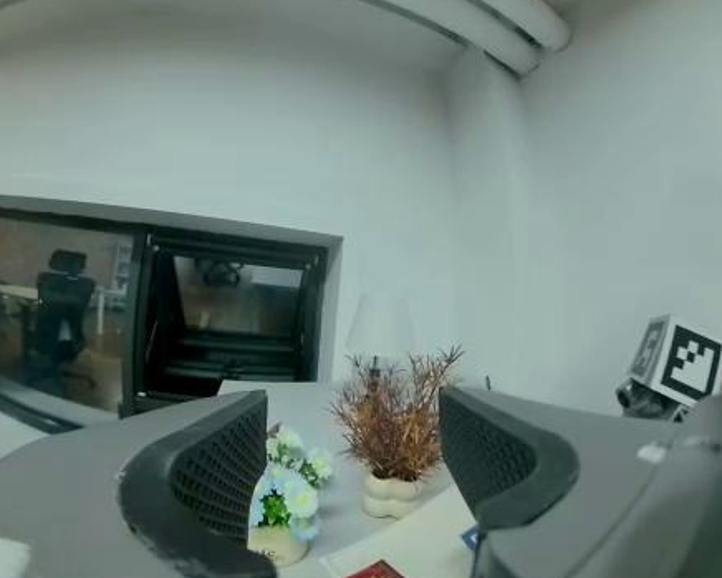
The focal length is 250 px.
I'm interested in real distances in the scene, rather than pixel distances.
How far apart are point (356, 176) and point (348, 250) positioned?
13.48 inches

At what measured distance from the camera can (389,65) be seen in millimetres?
1112

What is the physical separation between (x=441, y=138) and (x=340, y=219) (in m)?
0.783

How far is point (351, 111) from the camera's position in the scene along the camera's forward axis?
1.024 meters

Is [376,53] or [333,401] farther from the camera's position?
[376,53]

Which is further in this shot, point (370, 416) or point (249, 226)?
point (249, 226)

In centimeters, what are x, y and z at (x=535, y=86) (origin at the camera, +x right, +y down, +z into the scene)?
(90.3, -97.8, 87.4)

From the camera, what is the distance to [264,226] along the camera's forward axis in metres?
0.921

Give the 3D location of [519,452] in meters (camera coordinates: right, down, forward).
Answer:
(0.040, 0.042, 0.053)

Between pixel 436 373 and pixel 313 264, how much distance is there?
3.175ft

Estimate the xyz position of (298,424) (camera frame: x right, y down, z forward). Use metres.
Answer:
(-0.159, 0.364, 0.617)

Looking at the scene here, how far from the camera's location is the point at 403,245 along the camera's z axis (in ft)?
3.625

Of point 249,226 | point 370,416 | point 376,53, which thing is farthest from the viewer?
point 376,53

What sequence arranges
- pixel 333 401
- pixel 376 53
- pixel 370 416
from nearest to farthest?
pixel 370 416
pixel 333 401
pixel 376 53

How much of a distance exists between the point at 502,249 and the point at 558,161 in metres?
0.482

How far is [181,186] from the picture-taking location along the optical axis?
776 mm

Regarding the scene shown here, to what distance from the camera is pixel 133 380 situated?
89.3cm

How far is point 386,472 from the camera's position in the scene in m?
0.330

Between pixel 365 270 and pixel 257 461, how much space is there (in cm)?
96.9

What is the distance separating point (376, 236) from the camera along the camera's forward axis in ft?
3.480

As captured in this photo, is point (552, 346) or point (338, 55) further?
point (338, 55)

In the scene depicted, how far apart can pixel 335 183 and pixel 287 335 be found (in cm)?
88.0

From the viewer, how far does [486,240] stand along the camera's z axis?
40.41 inches
